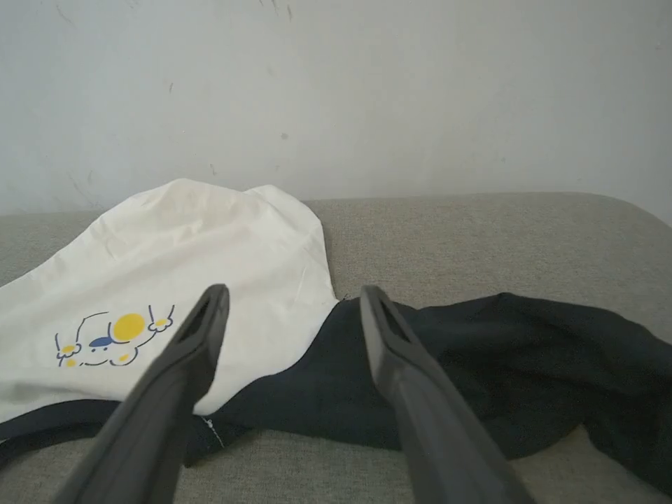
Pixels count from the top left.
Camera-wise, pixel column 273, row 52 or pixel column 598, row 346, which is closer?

That's pixel column 598, row 346.

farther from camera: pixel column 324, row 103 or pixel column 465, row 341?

Pixel column 324, row 103 is farther.

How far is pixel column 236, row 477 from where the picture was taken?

It's roughly 7.2 inches from the lens.

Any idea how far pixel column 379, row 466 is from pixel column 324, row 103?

About 17.0 inches.

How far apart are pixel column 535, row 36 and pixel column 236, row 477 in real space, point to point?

Somewhere around 21.0 inches.

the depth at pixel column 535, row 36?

Approximately 16.9 inches.

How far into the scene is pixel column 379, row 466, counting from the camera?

Its depth is about 7.4 inches.

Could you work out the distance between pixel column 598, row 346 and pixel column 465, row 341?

About 2.6 inches apart.

